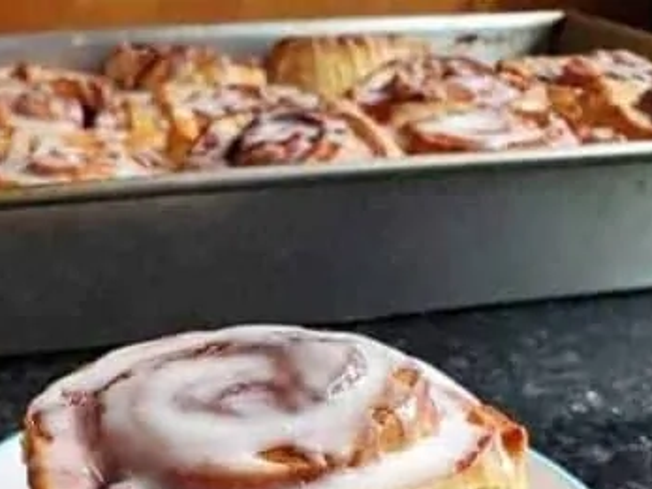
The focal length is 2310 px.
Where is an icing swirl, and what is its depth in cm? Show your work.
Pixel: (237, 435)
Edge pixels: (27, 457), (474, 405)
Apparent span = √((474 - 27)² + (457 - 405)²) = 450 px
True span ≈ 9.1 cm
Distance from the camera = focal length × true span / apparent span = 2310 × 9.1 / 450 = 46.7 cm
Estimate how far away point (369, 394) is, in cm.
47.4
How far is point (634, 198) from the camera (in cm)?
67.6
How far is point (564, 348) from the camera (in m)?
0.68
